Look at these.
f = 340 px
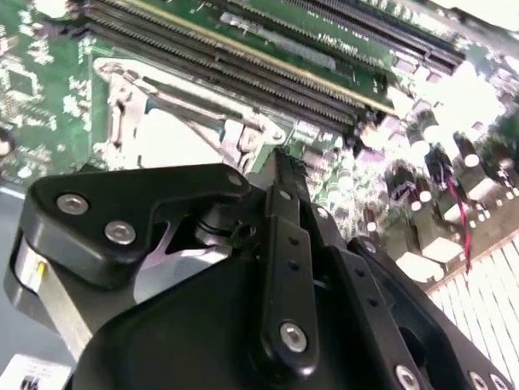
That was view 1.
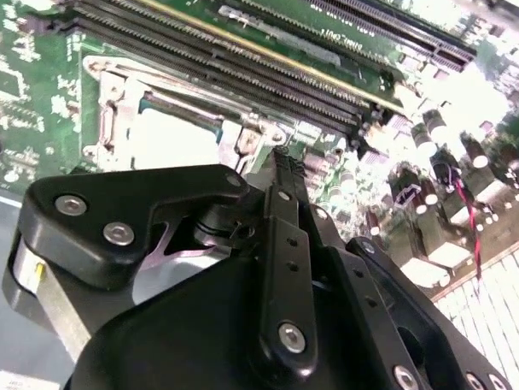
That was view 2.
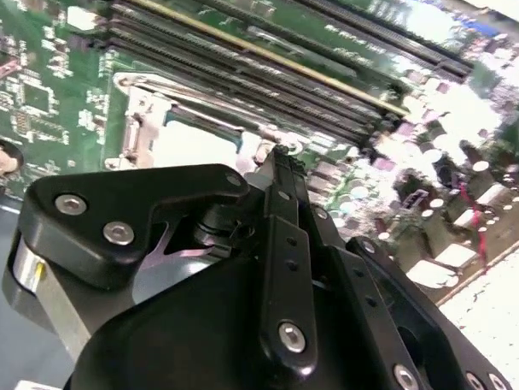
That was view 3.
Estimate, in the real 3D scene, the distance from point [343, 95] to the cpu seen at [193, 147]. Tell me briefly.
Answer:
Looks like 82 millimetres.
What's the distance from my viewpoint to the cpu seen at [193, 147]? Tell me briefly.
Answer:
It's 183 millimetres away.
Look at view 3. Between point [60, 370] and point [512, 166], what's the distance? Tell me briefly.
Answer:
Roughly 253 millimetres.
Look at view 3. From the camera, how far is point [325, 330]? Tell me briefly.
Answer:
I'd say 78 millimetres.
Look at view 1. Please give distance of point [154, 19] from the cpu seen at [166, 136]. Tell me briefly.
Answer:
Best guess: 57 millimetres.
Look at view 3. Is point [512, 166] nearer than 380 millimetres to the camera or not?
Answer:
yes
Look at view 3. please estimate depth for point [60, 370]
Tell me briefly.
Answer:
Approximately 175 millimetres.
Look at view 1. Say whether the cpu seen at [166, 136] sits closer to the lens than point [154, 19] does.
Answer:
no
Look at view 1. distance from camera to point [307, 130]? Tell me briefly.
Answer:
Estimated at 176 millimetres.
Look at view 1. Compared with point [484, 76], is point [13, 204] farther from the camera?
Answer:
yes
